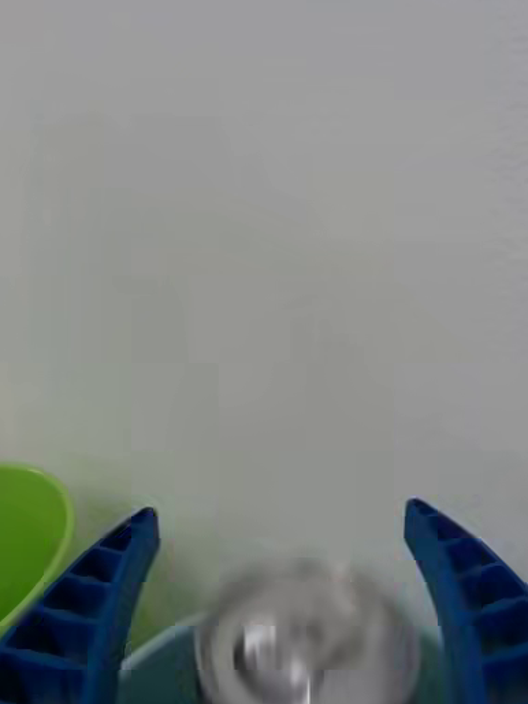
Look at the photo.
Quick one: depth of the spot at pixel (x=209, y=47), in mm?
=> 202 mm.
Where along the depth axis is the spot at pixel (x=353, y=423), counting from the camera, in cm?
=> Estimated at 23.6 cm.
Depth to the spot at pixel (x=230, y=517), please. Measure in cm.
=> Depth: 30.6 cm.
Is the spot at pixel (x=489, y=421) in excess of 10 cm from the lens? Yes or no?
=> Yes
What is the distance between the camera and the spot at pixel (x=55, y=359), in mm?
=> 327 mm, roughly.
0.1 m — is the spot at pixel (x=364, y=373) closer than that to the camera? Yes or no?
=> No
